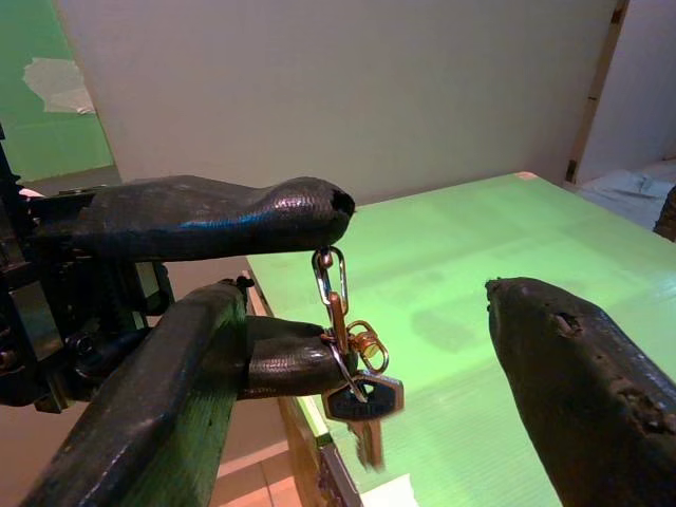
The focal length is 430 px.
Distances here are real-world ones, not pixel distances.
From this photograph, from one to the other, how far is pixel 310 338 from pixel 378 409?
0.03 m

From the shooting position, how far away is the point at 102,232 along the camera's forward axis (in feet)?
0.33

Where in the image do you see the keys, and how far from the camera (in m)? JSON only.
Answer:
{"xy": [357, 393], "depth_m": 0.111}

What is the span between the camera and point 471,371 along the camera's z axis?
36.4cm

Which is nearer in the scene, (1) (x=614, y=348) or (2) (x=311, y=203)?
(1) (x=614, y=348)

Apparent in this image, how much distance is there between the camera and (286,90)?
507mm

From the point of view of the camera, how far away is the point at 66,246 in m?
0.11

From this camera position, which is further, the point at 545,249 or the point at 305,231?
the point at 545,249

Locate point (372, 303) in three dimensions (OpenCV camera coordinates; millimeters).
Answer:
(37, 55, 439)

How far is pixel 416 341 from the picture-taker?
1.290 ft

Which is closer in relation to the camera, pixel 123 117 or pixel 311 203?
pixel 311 203

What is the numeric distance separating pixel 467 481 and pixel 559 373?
0.26 metres

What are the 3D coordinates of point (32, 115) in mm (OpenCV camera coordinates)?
(-300, -133, 418)

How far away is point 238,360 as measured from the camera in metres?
0.10

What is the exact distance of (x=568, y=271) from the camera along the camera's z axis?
1.552 ft

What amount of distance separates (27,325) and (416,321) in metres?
0.35

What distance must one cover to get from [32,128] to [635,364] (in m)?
0.52

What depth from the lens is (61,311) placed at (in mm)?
112
